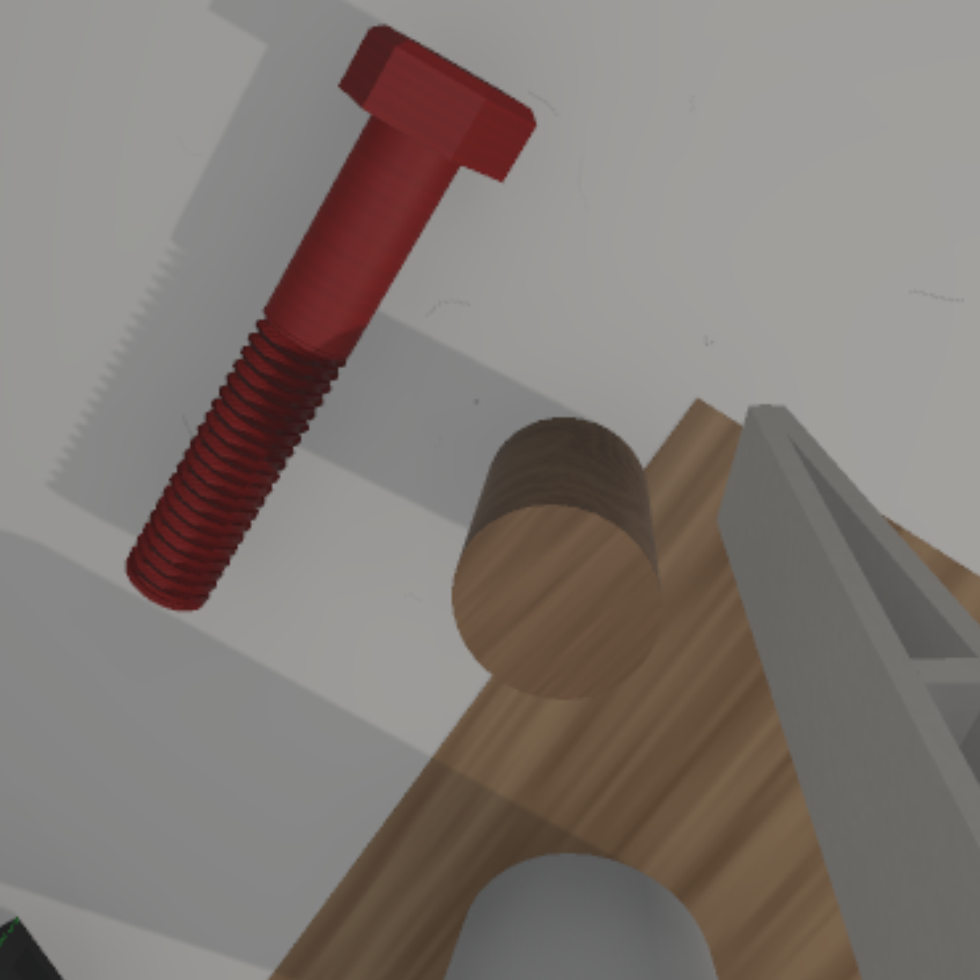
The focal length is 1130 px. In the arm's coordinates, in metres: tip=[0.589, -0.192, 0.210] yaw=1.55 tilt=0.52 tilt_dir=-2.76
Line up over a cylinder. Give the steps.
Cylinder: pixel (561, 563)
Going straight down, the gripper lands at: (498, 265)
Offset right in the image ≈ 0.015 m
Offset up in the image ≈ -0.041 m
Image right, in the arm's axes = (cos(yaw), sin(yaw)) = (cos(1.55), sin(1.55)) = (0.021, 1.000)
Image up, in the arm's axes = (-sin(yaw), cos(yaw)) = (-1.000, 0.021)
Move = offset right * image right + offset up * image up = 0.015 * (0.021, 1.000) + (-0.041) * (-1.000, 0.021) = (0.041, 0.014) m
Target = tip + move = (0.589, -0.192) + (0.041, 0.014) = (0.630, -0.178) m
Length of the move = sqrt(0.041^2 + 0.014^2) = 0.043 m
Lined up before moving (within 0.02 m)? 0.043 >= 0.02, so no
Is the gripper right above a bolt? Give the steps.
Bolt: pixel (326, 299)
Going straight down, the gripper lands at: (498, 265)
Offset right in the image ≈ -0.030 m
Offset up in the image ≈ -0.004 m
Image right, in the arm's axes = (cos(yaw), sin(yaw)) = (cos(1.55), sin(1.55)) = (0.021, 1.000)
Image up, in the arm's axes = (-sin(yaw), cos(yaw)) = (-1.000, 0.021)
Move = offset right * image right + offset up * image up = -0.030 * (0.021, 1.000) + (-0.004) * (-1.000, 0.021) = (0.003, -0.030) m
Target = tip + move = (0.589, -0.192) + (0.003, -0.030) = (0.592, -0.222) m
Length of the move = sqrt(0.003^2 + (-0.030)^2) = 0.030 m
Lined up (within 0.02 m)? 0.030 >= 0.02, so no
